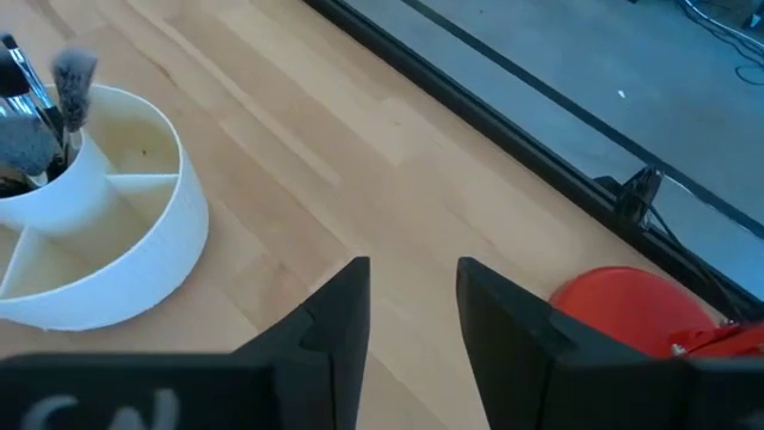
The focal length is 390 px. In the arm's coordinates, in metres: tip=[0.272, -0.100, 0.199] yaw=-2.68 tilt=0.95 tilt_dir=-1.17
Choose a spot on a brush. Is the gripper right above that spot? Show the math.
Brush: pixel (28, 139)
Spot straight below the gripper: (372, 398)
Offset right in the picture ≈ -0.172 m
Offset up in the picture ≈ 0.085 m
Picture right, in the arm's axes = (cos(yaw), sin(yaw)) = (cos(-2.68), sin(-2.68)) = (-0.895, -0.445)
Picture up, in the arm's axes = (-sin(yaw), cos(yaw)) = (0.445, -0.895)
Move = offset right × picture right + offset up × picture up = -0.172 × (-0.895, -0.445) + 0.085 × (0.445, -0.895) = (0.192, 0.000) m
Target = tip + move = (0.272, -0.100) + (0.192, 0.000) = (0.464, -0.100) m
Length of the move = √(0.192² + 0.000²) = 0.192 m
Lined up (within 0.02 m)? 0.192 ≥ 0.02, so no
